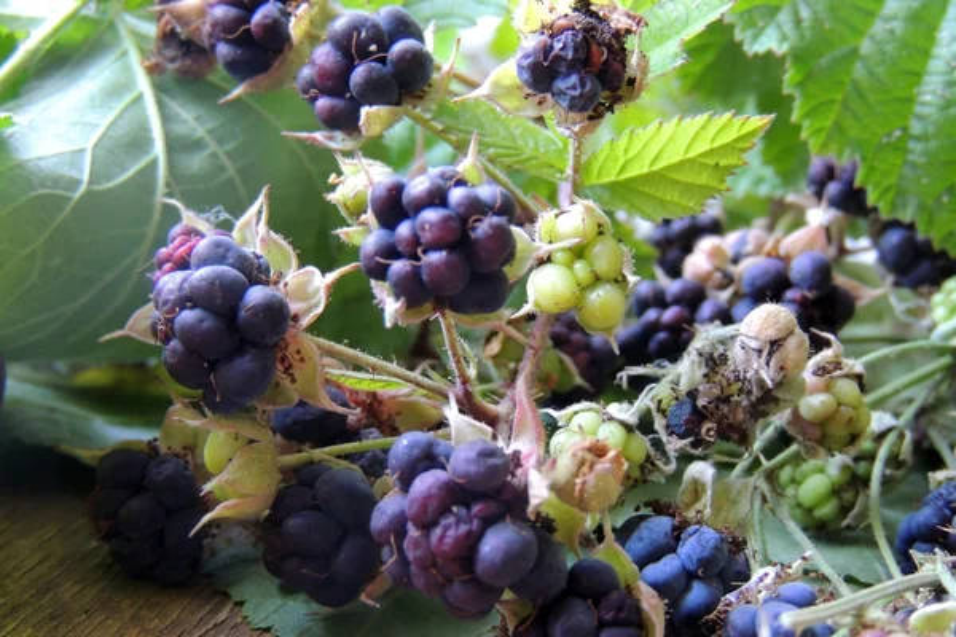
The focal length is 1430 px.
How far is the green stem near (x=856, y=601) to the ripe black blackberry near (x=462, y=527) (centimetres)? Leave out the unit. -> 4
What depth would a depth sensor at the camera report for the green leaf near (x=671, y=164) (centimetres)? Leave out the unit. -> 19
